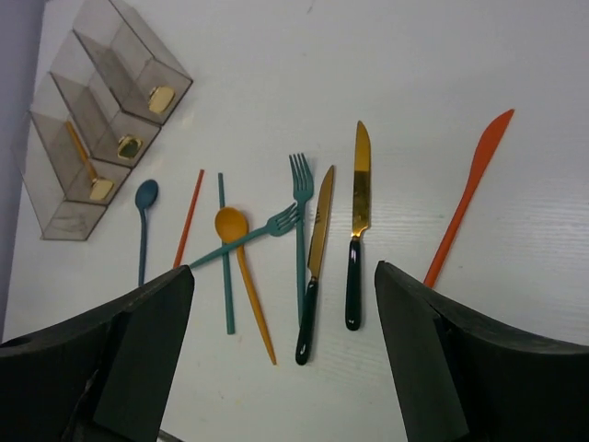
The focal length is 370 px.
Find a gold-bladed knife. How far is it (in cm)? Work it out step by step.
Position in the image: (324, 204)
Endpoints: (301, 364), (328, 171)
Span in the image = sqrt((328 - 301)^2 + (364 - 171)^2) = 195 px
Actual span: about 18.9 cm
Distance from the camera = focal length * actual span / span in the image = 370 * 18.9 / 195 = 35.9 cm
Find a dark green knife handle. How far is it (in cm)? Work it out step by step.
Position in the image: (354, 262)
Endpoints: (353, 237), (353, 330)
Span in the image = 330 - 237 = 93 px
Actual span: about 8.4 cm
Distance from the camera = focal length * actual span / span in the image = 370 * 8.4 / 93 = 33.4 cm
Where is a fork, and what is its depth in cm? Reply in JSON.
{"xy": [299, 166], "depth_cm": 37.9}
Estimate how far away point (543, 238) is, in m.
0.264
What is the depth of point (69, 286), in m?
0.592
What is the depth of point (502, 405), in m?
0.060
